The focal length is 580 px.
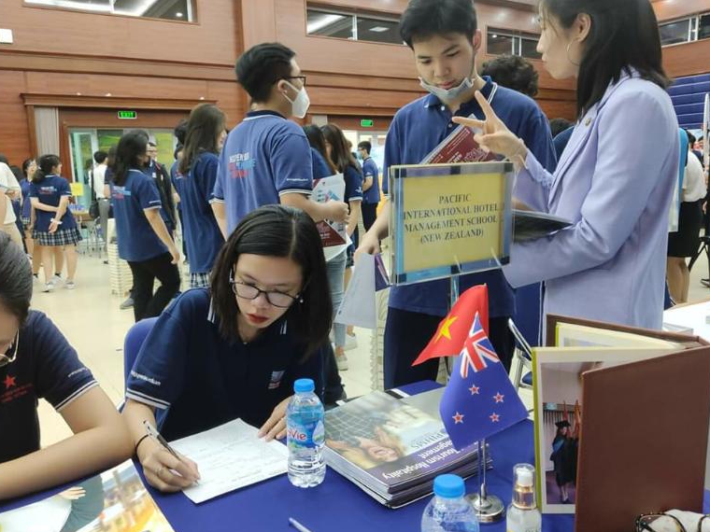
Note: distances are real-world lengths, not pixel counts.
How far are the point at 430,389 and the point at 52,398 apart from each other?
770 millimetres

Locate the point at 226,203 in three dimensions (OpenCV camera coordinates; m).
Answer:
(-0.50, -0.24, 2.26)

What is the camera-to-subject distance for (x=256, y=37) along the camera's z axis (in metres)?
8.83

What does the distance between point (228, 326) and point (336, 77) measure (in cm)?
919

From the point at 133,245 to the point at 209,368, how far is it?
2458 millimetres

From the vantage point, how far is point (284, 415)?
3.60 ft

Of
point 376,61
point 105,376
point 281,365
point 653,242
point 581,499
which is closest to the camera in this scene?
point 581,499

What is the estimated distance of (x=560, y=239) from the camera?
1.09m

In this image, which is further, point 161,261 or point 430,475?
point 161,261

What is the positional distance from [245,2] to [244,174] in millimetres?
7575

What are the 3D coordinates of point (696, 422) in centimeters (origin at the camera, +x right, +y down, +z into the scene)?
(46, 21, 79)

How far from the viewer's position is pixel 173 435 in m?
1.24

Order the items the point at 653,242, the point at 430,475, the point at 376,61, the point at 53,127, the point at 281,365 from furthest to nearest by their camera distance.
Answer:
the point at 376,61 > the point at 53,127 > the point at 281,365 > the point at 653,242 > the point at 430,475

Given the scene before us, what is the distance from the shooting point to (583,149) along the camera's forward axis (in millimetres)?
1120

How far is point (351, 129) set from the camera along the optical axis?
33.7ft

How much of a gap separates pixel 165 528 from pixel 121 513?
80mm

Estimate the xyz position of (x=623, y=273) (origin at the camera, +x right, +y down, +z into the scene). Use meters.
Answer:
(0.50, 0.01, 1.09)

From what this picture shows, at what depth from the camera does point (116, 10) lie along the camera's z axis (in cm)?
804

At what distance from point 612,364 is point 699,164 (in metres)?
4.25

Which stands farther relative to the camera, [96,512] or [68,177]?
[68,177]

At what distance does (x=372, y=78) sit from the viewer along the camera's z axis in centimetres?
1020

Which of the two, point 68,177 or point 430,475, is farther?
point 68,177

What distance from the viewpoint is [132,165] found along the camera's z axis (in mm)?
3434
